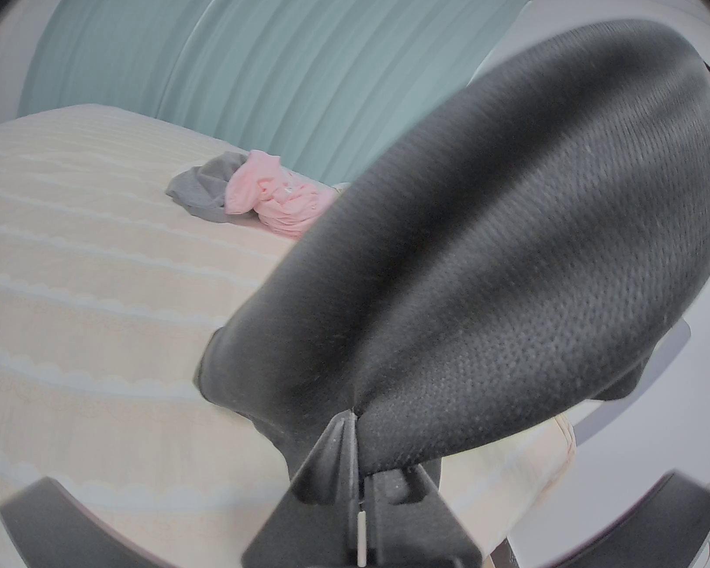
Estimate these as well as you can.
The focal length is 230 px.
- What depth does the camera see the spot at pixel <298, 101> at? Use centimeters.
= 117
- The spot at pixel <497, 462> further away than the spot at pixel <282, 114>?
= no
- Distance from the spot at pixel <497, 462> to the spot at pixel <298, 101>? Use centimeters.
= 176
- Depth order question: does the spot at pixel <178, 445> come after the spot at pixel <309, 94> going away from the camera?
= no
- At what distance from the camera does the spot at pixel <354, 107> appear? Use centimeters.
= 128
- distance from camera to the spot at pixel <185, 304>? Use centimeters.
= 20
